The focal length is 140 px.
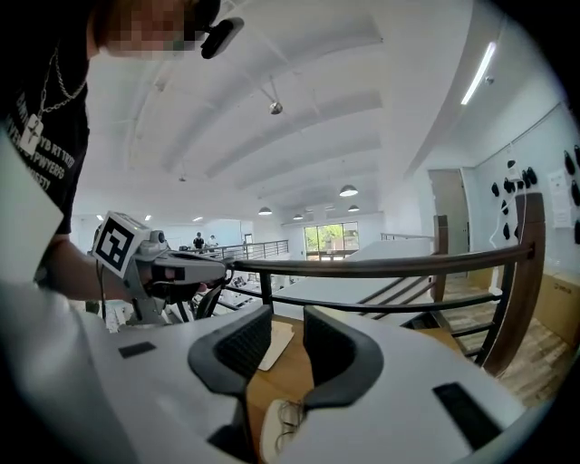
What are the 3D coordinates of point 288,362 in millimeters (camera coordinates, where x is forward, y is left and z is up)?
(364, 8, -421)

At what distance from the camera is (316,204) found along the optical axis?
5921 millimetres

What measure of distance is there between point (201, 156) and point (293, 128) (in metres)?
2.645

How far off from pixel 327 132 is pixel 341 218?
3.770 meters

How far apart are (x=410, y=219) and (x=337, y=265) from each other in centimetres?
333.8

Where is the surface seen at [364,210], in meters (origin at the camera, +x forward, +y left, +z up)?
(5.675, -3.323, 1.168)

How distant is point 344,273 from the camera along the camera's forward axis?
57.5cm

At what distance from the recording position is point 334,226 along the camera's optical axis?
5974 millimetres

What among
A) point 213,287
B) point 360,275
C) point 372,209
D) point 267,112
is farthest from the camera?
point 372,209

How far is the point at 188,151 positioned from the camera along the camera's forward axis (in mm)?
2783

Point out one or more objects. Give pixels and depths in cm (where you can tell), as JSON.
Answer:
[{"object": "railing", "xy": [390, 265], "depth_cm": 48.7}, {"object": "case", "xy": [268, 433]}]

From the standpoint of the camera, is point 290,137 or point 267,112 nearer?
point 267,112

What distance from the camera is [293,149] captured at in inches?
137.09

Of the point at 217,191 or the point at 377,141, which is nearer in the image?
the point at 377,141

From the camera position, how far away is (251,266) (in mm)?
835

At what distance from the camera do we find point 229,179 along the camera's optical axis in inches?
182.56

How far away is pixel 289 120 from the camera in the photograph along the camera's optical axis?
2455mm

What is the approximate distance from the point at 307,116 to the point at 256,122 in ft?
3.696
